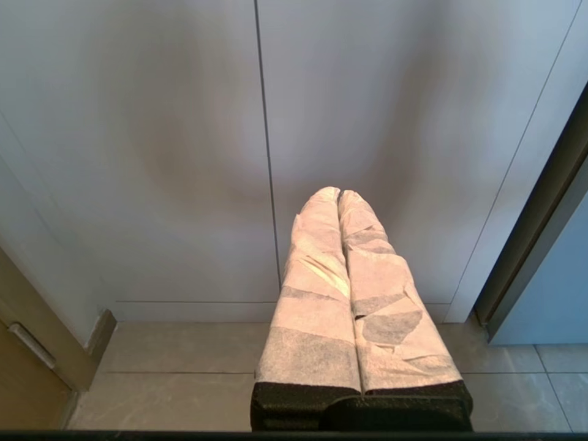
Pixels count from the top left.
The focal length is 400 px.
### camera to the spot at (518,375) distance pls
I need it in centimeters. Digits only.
105.3

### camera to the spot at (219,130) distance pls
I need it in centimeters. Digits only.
70.6

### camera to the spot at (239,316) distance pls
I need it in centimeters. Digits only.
113.2

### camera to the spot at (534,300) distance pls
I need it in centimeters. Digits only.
94.2

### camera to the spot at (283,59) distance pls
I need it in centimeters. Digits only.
62.1

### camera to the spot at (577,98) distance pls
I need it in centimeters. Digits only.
67.4

